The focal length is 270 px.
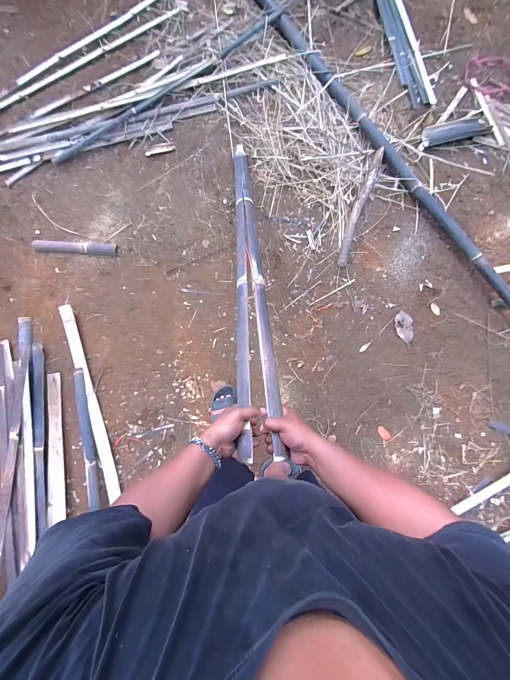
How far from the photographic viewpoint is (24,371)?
1241 millimetres

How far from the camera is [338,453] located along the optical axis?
1.493 feet

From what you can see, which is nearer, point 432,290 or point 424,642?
point 424,642

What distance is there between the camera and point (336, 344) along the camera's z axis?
131.7 centimetres

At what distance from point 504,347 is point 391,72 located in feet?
4.877

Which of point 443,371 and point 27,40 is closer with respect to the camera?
point 443,371

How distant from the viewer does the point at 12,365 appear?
125.7cm

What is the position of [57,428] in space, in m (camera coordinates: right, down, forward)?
(-0.907, 0.406, 1.259)

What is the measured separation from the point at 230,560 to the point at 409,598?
122 millimetres

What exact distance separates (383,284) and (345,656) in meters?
1.386

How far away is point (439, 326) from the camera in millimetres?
1310

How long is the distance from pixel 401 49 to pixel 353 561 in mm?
2198

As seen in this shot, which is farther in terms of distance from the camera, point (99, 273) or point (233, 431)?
point (99, 273)

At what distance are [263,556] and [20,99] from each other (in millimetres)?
2192

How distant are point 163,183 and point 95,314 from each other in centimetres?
74.4

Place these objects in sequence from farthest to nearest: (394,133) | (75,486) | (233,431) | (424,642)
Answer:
(394,133) → (75,486) → (233,431) → (424,642)

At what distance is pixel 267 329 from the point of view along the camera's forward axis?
26.44 inches

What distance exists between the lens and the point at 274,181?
1374 millimetres

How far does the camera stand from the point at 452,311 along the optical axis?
1.306 m

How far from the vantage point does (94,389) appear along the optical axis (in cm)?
128.5

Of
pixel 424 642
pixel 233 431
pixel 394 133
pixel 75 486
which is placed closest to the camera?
pixel 424 642

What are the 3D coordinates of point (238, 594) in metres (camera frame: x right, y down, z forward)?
(-0.011, 0.168, 0.180)

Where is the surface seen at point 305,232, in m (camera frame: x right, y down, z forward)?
(0.252, -0.534, 1.363)
